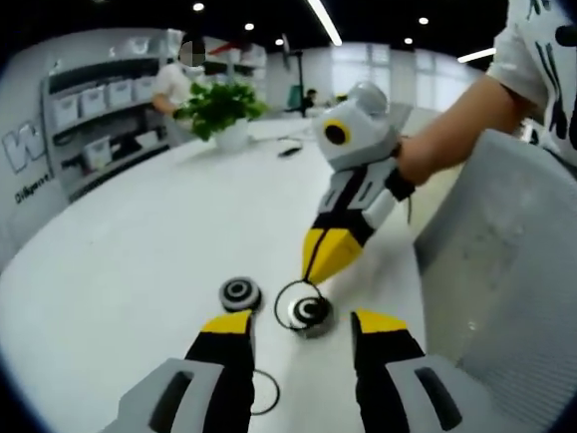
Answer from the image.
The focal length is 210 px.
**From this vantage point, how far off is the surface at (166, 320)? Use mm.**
185 millimeters

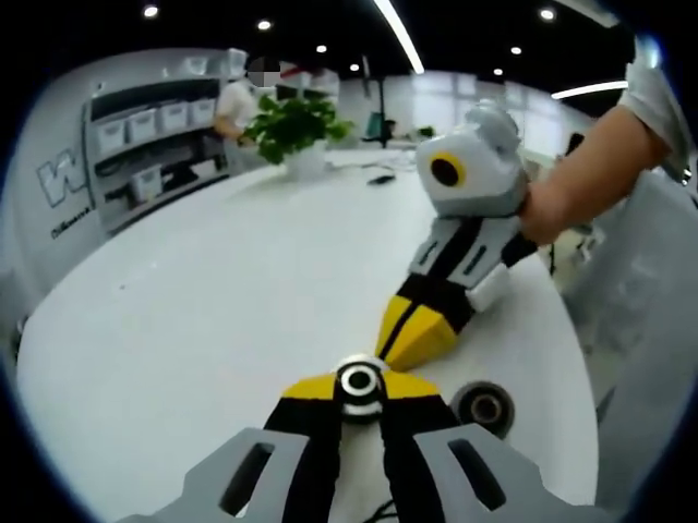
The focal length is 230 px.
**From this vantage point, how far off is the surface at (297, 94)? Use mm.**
2821 millimeters

